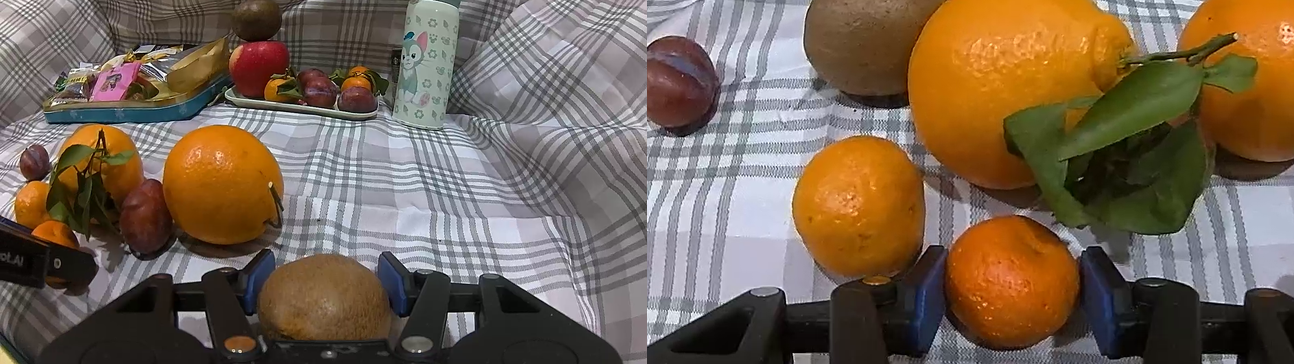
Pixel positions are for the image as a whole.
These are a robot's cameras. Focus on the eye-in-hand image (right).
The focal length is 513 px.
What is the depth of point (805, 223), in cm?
13.7
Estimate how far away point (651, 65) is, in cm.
16.7
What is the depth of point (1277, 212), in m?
0.185
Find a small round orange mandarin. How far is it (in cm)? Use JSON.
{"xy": [1011, 281], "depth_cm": 12.7}
